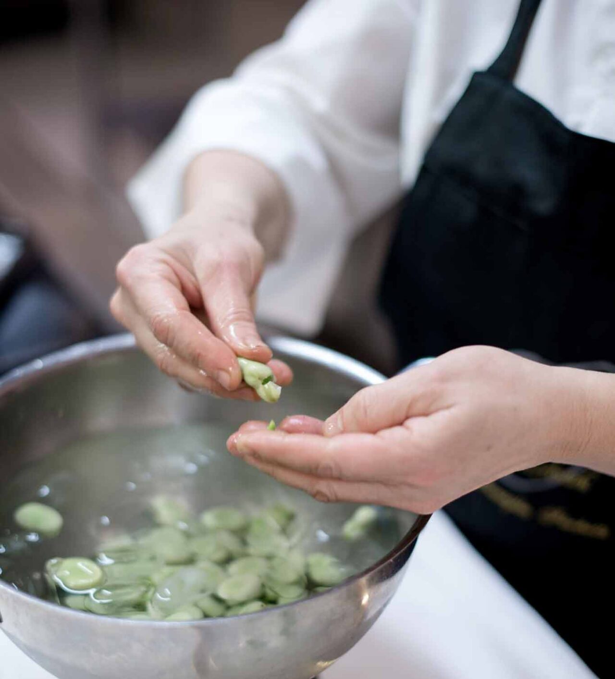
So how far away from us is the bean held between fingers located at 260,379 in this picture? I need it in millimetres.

548 mm

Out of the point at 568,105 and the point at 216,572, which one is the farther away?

the point at 568,105

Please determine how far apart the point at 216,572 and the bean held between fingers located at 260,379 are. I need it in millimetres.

93 mm

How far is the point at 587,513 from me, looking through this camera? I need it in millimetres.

714 mm

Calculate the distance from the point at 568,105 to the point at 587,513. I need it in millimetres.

246 mm

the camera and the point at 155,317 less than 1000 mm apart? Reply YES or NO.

YES

